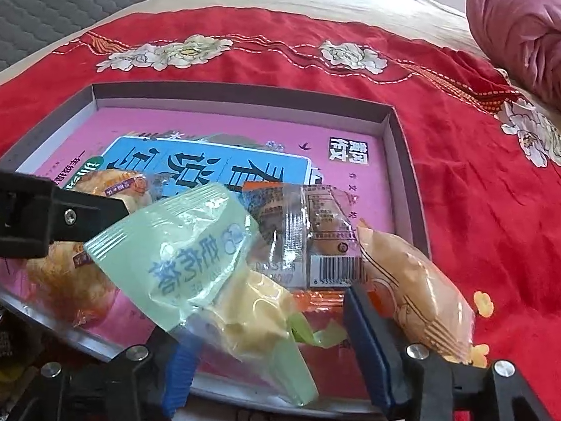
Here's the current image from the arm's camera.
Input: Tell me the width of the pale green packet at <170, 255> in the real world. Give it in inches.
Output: 1.5 in.
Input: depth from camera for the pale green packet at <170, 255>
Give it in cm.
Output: 9.0 cm.
